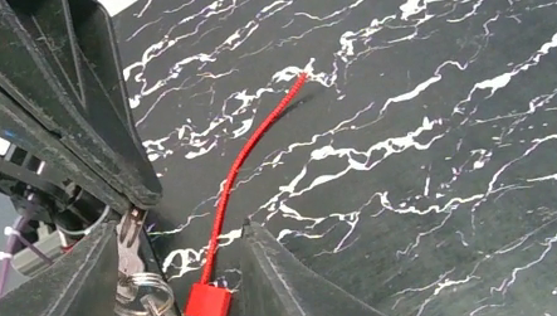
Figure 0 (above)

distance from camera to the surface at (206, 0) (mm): 675
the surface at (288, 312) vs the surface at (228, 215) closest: surface at (288, 312)
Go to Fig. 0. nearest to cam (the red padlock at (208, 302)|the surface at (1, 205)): red padlock at (208, 302)
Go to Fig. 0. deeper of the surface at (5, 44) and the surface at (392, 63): surface at (392, 63)
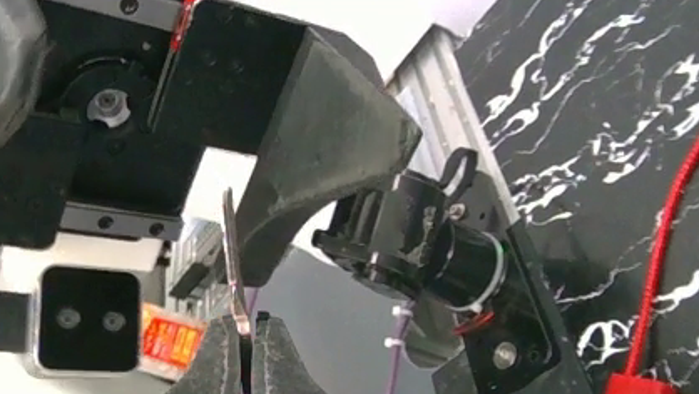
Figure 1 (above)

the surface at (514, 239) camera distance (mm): 575
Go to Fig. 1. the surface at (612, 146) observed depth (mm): 536
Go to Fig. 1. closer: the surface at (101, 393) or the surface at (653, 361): surface at (653, 361)
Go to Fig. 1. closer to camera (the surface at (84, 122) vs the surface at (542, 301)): surface at (84, 122)
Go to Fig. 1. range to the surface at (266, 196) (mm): 243
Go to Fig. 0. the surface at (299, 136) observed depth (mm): 542
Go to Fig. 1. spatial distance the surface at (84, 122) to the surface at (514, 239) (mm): 410
